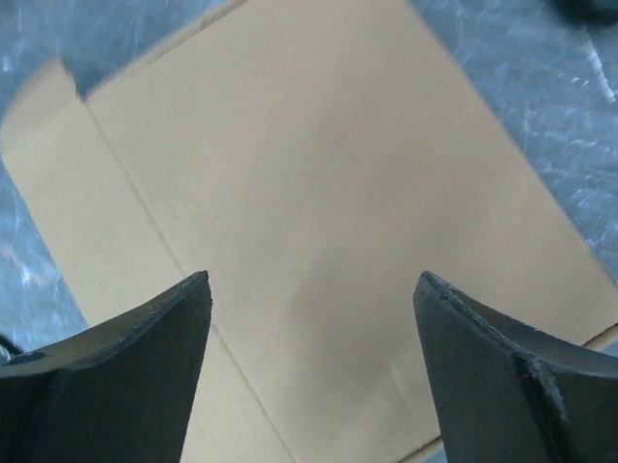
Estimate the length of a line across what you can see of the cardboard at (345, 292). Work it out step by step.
Physical size ≈ 25.4 cm
Endpoints: (183, 32), (435, 436)
Size in pixels = √((435 - 183)² + (436 - 32)²) = 476 px
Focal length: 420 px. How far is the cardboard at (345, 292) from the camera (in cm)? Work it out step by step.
Depth = focal length · physical size / size in pixels = 420 · 25.4 / 476 = 22.4 cm
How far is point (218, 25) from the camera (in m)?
0.233
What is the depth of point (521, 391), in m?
0.072
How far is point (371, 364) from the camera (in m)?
0.209
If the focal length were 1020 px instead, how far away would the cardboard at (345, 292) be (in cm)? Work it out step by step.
Depth = focal length · physical size / size in pixels = 1020 · 25.4 / 476 = 54.4 cm
